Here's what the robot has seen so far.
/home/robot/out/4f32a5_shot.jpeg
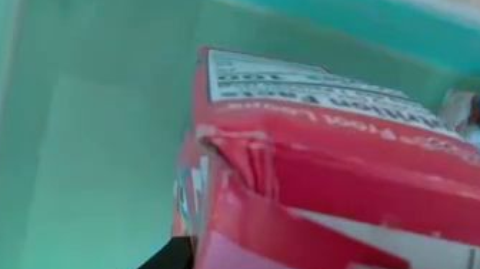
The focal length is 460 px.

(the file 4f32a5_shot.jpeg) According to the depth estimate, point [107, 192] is 190 mm from the camera.
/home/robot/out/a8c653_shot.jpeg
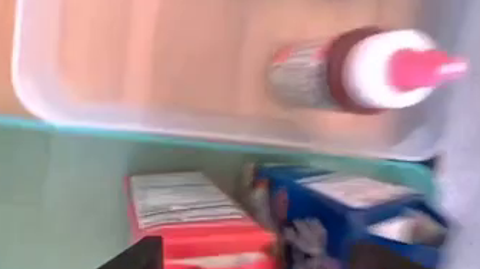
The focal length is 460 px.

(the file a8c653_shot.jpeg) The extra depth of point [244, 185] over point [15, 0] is 38 mm.
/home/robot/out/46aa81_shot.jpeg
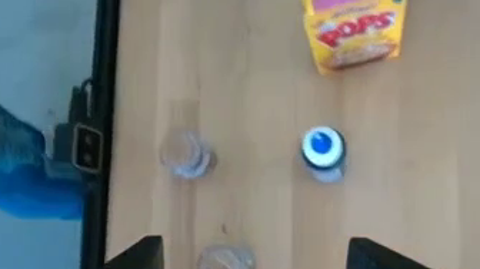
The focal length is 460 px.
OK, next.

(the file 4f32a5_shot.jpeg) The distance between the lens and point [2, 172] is 185 mm.
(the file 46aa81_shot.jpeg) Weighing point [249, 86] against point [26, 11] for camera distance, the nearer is point [249, 86].
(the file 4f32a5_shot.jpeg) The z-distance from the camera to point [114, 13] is 176 mm.
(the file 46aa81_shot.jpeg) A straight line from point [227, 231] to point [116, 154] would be 146 mm long.
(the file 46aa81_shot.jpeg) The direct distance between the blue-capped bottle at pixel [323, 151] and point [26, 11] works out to 1560 mm.
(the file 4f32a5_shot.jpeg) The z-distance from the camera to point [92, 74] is 180 mm.
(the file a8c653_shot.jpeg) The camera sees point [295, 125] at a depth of 261 mm.
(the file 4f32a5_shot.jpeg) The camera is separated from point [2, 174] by 185 mm.
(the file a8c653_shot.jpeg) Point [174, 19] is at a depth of 242 mm.
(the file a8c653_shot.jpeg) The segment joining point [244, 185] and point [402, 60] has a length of 121 mm.
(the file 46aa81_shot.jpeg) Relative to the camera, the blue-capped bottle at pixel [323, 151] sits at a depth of 335 mm.
